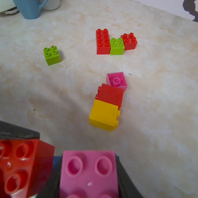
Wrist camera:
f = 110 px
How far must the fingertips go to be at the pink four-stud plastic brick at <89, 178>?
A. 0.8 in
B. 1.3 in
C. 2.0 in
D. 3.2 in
B
